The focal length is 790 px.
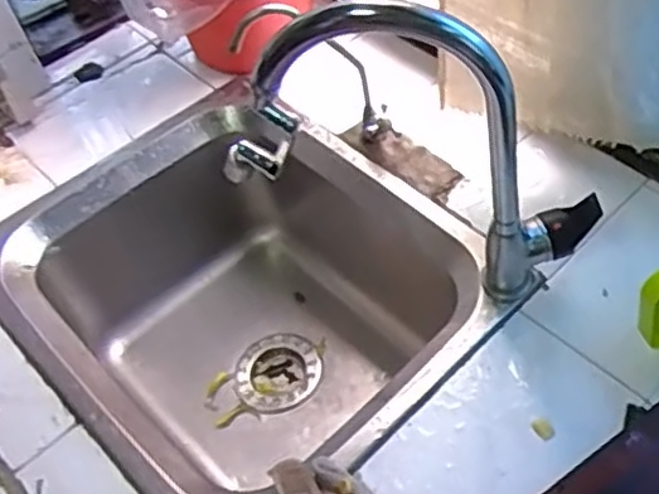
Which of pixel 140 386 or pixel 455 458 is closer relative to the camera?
pixel 455 458

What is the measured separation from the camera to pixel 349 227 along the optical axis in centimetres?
106.6

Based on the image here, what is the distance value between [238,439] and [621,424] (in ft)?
1.524

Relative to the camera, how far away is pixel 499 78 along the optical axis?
1.983 feet

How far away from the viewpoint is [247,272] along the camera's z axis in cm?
108.7

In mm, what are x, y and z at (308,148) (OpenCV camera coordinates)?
(-23, -121, 970)

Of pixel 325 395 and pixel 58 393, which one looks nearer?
pixel 58 393

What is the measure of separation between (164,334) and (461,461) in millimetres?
485

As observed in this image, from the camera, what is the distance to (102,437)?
2.477ft

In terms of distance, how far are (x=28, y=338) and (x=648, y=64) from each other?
0.653 metres

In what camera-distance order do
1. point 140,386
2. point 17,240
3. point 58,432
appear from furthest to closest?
point 140,386, point 17,240, point 58,432

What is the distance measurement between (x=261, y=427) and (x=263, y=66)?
51.2cm

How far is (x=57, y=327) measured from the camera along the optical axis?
85.3 cm

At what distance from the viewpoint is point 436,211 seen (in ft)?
2.820

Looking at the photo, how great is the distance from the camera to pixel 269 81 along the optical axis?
0.592m

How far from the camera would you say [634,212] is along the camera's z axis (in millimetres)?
814

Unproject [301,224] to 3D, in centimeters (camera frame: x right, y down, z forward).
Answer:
(-3.3, -3.1, 107.7)

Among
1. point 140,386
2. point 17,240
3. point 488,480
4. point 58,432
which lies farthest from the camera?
point 140,386

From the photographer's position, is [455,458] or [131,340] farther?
[131,340]

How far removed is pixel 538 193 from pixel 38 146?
0.609 metres

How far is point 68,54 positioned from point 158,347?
40.2cm

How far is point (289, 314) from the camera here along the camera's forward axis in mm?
1053

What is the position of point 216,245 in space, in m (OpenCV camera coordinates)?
(-0.143, -0.005, 1.077)
